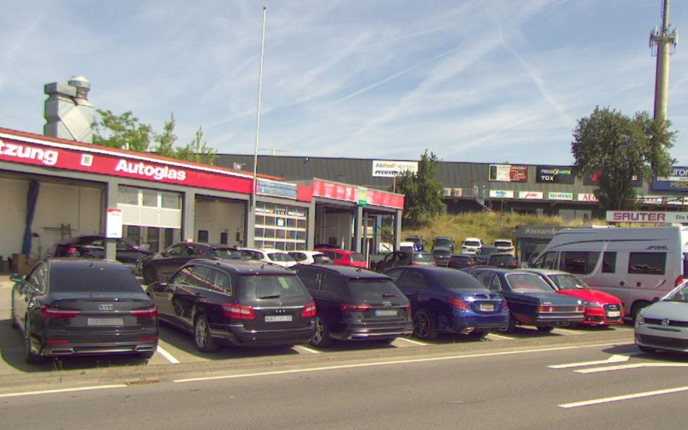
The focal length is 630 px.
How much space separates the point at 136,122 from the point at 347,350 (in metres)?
41.2

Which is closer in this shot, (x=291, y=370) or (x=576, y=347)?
(x=291, y=370)

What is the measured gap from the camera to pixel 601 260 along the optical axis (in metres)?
18.3

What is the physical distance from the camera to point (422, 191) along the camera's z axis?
73140mm

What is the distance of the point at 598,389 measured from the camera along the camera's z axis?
25.3 ft

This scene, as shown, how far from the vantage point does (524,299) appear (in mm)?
14188

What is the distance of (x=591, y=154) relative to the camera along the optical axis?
2491 inches

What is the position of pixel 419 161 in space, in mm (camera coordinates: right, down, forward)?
(8862, -5986, 75145)

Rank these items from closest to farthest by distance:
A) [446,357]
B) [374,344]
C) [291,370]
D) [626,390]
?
[626,390] → [291,370] → [446,357] → [374,344]

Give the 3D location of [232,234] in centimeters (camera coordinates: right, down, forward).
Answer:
(-656, 113, 3662)

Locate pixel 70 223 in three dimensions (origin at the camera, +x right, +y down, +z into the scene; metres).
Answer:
(-12.47, 0.39, 28.38)

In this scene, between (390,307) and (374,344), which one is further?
(390,307)

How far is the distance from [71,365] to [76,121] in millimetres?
30901

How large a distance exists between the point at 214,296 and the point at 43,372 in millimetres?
2947

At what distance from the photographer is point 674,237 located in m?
16.7

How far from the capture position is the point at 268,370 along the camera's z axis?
8703 millimetres

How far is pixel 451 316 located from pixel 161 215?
53.5ft

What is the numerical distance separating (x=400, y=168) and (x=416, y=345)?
214 ft

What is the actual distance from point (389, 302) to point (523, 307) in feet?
13.6

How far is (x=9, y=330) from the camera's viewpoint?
10.8m

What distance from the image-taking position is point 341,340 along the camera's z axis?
11726mm

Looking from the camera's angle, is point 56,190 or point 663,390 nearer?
point 663,390

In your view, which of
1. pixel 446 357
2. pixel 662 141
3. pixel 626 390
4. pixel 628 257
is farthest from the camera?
pixel 662 141
